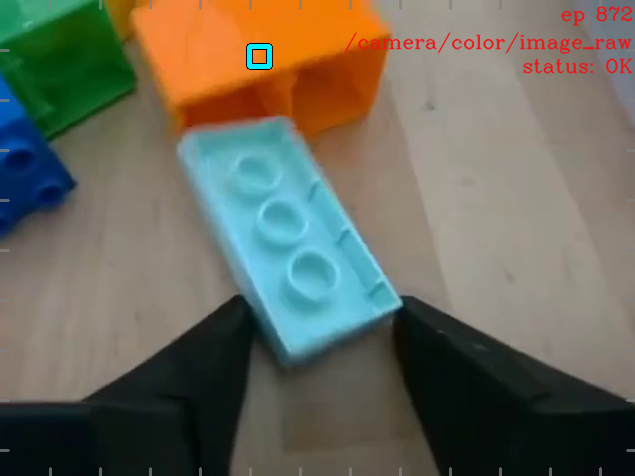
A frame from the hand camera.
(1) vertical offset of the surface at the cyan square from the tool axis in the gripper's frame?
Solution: Shift 61 mm up to line up.
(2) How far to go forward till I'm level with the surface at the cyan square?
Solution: Around 10 mm forward.
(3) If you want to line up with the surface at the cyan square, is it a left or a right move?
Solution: The answer is left.
